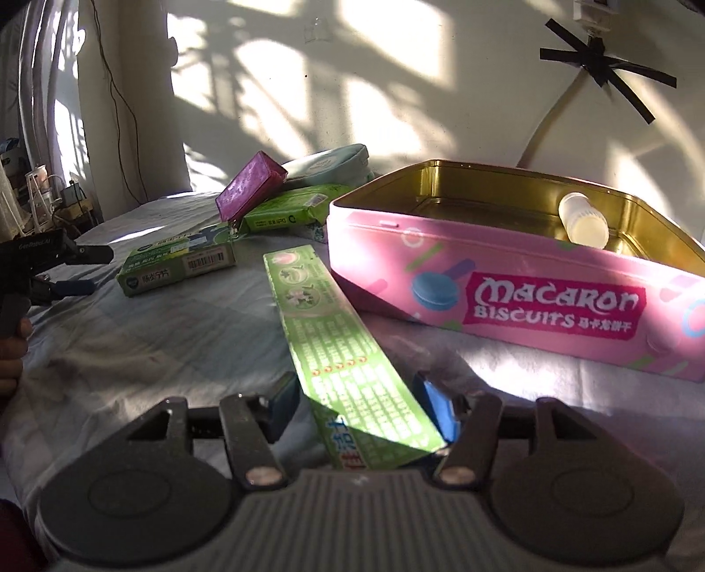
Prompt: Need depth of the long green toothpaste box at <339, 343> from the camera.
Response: About 15.9 cm

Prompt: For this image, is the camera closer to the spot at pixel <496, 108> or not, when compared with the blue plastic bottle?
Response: Can't see any blue plastic bottle

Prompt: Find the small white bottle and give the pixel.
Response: <584, 220>

